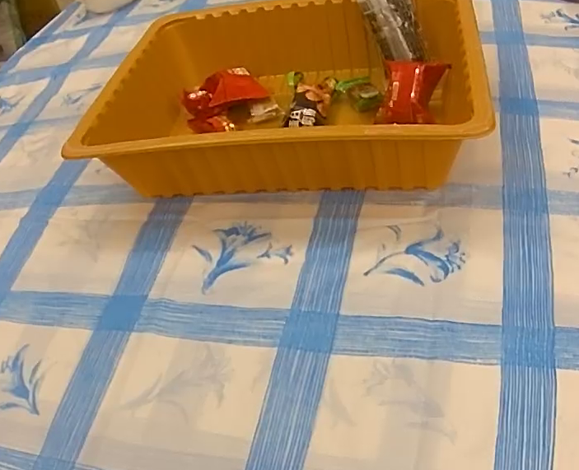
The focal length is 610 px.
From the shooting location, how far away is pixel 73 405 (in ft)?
1.073

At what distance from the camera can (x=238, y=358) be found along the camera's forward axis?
329 millimetres

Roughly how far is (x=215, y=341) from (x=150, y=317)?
4.9 centimetres

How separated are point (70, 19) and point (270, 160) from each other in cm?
57.8

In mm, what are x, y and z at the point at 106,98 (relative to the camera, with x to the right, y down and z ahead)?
(-135, -106, 443)

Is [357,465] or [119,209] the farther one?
[119,209]

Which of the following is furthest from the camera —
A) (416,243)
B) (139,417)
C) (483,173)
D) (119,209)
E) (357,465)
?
(119,209)

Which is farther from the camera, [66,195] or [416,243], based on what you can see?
[66,195]

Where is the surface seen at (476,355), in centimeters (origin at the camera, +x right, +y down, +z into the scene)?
(9.6, 5.9, 30.2)

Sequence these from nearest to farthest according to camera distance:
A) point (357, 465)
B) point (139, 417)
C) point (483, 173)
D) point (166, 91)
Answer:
point (357, 465), point (139, 417), point (483, 173), point (166, 91)

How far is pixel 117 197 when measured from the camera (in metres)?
0.457

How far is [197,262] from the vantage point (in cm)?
38.8

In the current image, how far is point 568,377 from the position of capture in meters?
0.282

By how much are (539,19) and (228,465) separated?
19.95 inches

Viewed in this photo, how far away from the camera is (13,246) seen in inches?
17.57

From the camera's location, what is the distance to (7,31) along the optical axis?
135.6 cm

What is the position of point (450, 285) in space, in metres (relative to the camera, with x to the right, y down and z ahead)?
(0.090, 0.027, 0.338)

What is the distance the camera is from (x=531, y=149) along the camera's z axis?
41.1cm

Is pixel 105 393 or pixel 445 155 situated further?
pixel 445 155

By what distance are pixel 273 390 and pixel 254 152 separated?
5.97 inches

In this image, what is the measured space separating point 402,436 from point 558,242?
6.21 inches

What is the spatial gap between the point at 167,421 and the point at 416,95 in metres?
0.278

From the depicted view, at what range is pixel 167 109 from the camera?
0.508 metres
